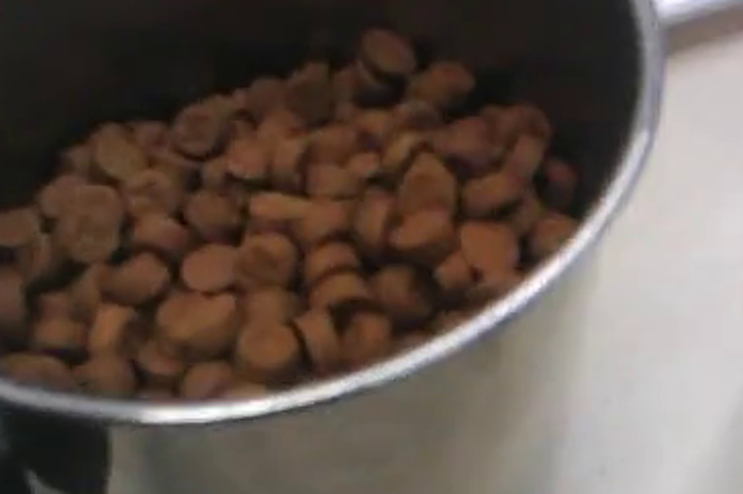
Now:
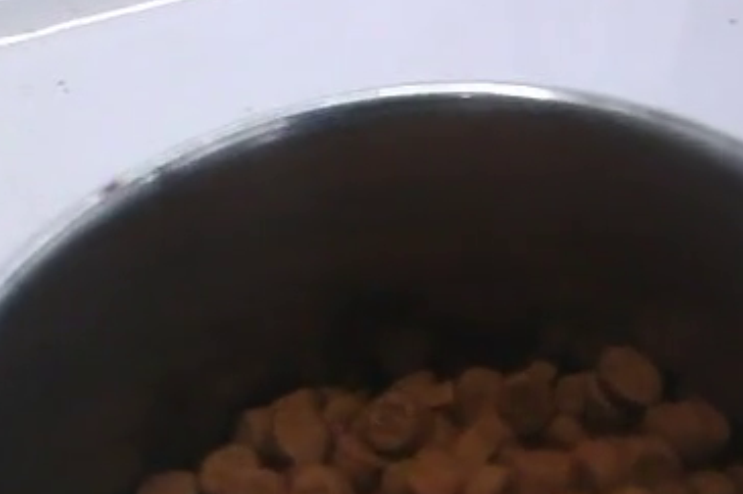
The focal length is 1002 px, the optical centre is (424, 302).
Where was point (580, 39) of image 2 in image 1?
out of view
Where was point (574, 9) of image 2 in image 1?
out of view
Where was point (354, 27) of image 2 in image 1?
out of view
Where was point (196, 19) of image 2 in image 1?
out of view
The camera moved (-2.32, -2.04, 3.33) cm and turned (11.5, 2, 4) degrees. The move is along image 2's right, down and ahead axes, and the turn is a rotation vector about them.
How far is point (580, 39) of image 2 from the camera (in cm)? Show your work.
Match in image 1: out of view, so can't triangulate
Estimated depth ≈ 24.4 cm
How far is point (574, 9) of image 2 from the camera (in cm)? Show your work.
Match in image 1: out of view, so can't triangulate
Estimated depth ≈ 25.4 cm
